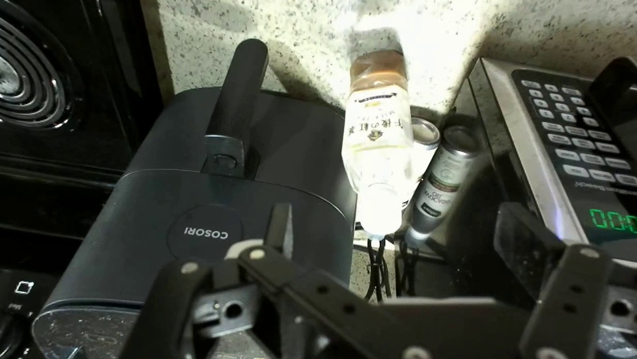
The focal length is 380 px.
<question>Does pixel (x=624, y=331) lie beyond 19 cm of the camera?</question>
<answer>no</answer>
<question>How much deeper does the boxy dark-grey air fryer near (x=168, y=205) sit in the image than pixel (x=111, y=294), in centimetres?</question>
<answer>From the camera, the boxy dark-grey air fryer near (x=168, y=205) is more distant than pixel (x=111, y=294) by 5.5 cm.</answer>
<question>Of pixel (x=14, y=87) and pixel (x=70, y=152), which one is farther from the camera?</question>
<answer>Comparing how far pixel (x=70, y=152) and pixel (x=14, y=87) are from the camera, the farther is pixel (x=70, y=152).</answer>
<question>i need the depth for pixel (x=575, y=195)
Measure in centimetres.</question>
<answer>In camera coordinates, pixel (x=575, y=195) has a depth of 24.3 cm.</answer>
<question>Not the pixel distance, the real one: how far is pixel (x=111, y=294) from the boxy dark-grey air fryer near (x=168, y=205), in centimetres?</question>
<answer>The distance separating pixel (x=111, y=294) and the boxy dark-grey air fryer near (x=168, y=205) is roughly 8.3 cm.</answer>
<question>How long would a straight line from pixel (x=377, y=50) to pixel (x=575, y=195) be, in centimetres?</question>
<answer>The vector from pixel (x=377, y=50) to pixel (x=575, y=195) has a length of 24.8 cm.</answer>
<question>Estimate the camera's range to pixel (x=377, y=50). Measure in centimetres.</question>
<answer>Relative to the camera, pixel (x=377, y=50) sits at a depth of 41.1 cm.</answer>
